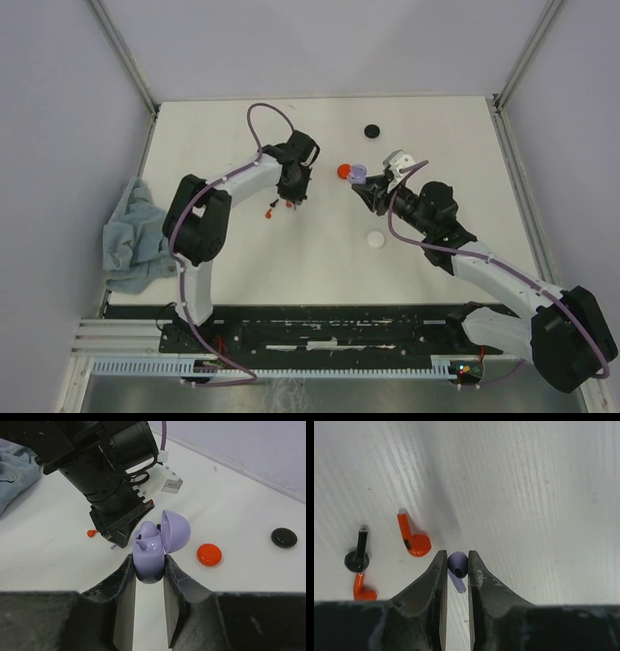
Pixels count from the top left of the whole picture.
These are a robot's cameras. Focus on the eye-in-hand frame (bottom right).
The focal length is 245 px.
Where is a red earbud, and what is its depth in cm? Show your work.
Location: (414, 540)
Endpoints: (400, 525), (427, 553)
Span in the image = √((427 − 400)² + (553 − 525)²) = 39 px
Physical span ≈ 2.6 cm
Distance = focal length × physical span / span in the image = 245 × 2.6 / 39 = 16.3 cm
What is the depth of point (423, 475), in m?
0.147
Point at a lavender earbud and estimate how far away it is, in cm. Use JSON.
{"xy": [458, 563], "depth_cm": 13.7}
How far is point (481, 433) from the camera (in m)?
0.137
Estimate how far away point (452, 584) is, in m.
0.191
